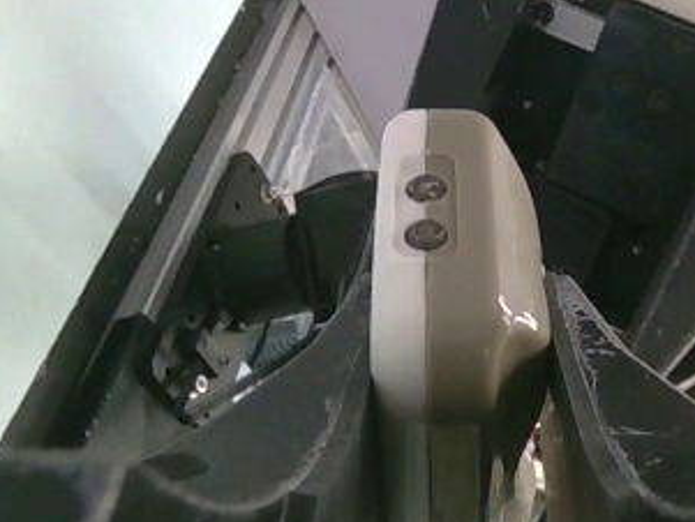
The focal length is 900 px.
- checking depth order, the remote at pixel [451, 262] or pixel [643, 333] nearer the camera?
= remote at pixel [451, 262]
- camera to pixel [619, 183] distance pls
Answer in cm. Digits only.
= 21.7
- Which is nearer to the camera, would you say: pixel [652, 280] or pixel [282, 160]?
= pixel [652, 280]
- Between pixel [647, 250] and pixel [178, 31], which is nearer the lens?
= pixel [647, 250]
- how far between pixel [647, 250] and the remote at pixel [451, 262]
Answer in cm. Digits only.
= 12.6
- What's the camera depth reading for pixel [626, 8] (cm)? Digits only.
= 21.2
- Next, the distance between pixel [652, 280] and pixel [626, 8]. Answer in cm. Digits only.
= 6.8
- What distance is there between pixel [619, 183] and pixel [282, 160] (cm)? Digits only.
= 51.5
